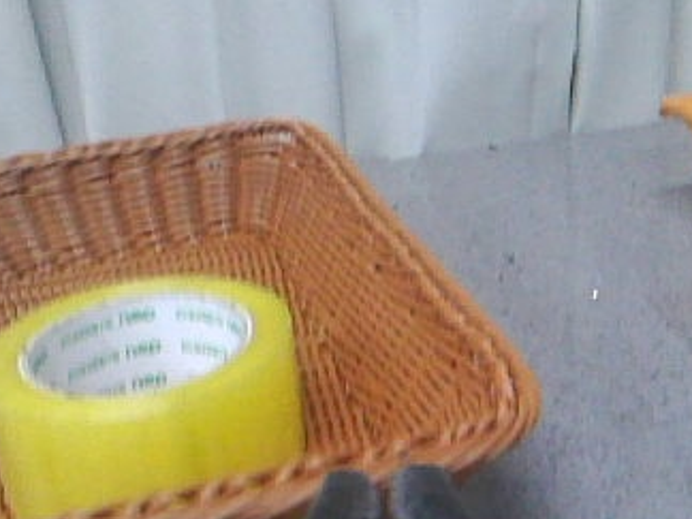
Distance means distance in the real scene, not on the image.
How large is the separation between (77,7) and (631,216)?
35.4 centimetres

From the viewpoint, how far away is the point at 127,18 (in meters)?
0.660

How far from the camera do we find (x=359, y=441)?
405 millimetres

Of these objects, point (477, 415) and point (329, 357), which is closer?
point (477, 415)

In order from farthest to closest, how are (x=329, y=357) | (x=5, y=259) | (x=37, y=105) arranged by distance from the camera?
1. (x=37, y=105)
2. (x=5, y=259)
3. (x=329, y=357)

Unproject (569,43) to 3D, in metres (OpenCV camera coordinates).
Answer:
(0.152, -0.146, 0.716)

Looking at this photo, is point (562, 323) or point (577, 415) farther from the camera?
point (562, 323)

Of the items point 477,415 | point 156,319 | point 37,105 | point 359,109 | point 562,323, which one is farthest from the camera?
point 359,109

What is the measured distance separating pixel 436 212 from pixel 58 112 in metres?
0.253

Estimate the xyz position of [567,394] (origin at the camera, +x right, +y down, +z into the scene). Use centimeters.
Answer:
(9.3, 5.7, 44.0)

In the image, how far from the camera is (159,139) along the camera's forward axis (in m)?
0.576

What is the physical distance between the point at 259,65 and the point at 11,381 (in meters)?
0.384

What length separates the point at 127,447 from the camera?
323 millimetres

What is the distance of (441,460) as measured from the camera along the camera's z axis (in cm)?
29.7

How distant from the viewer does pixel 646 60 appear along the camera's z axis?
2.436 ft

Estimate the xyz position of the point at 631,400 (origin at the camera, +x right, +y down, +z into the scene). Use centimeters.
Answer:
(11.9, 5.9, 43.3)

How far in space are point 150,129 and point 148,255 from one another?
0.501 ft

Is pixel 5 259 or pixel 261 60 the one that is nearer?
pixel 5 259

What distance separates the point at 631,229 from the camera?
1.935 feet

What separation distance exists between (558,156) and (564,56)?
7.1 centimetres

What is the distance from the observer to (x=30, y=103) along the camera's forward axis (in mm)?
666

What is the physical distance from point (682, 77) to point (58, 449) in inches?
23.50

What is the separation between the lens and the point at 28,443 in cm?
33.2
